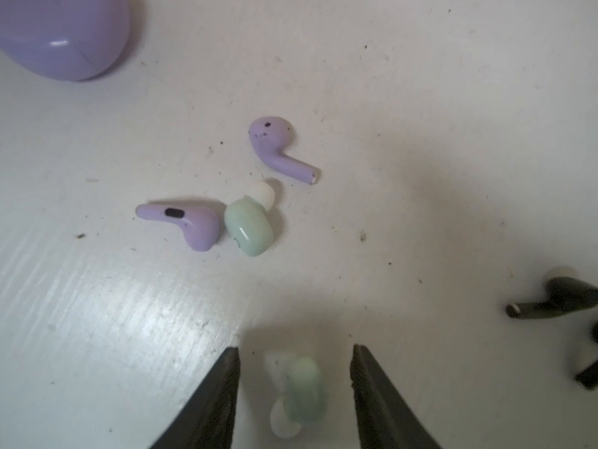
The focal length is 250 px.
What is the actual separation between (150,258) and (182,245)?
0.043 feet

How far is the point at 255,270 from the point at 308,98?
0.073 metres

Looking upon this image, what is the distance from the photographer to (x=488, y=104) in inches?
4.62

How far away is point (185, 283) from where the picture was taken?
3.98 inches

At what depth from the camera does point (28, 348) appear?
0.094 meters

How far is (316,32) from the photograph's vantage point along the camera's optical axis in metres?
0.111

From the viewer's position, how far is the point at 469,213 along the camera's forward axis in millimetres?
113

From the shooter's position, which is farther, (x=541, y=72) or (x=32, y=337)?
(x=541, y=72)

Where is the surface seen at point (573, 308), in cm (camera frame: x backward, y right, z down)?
(-10.5, 11.3, 3.2)

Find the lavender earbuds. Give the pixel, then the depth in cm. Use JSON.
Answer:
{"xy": [278, 148], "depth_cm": 9.9}

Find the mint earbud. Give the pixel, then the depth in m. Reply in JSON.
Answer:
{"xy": [303, 392], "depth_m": 0.103}

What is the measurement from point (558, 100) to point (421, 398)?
145 mm

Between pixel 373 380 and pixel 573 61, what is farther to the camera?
pixel 573 61

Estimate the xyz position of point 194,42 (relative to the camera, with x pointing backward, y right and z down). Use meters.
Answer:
(-0.105, -0.045, -0.073)

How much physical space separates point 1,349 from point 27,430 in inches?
1.16

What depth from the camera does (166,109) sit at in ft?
0.336

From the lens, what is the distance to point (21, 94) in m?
0.098

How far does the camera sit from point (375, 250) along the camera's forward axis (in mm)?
109

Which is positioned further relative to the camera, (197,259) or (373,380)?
(197,259)
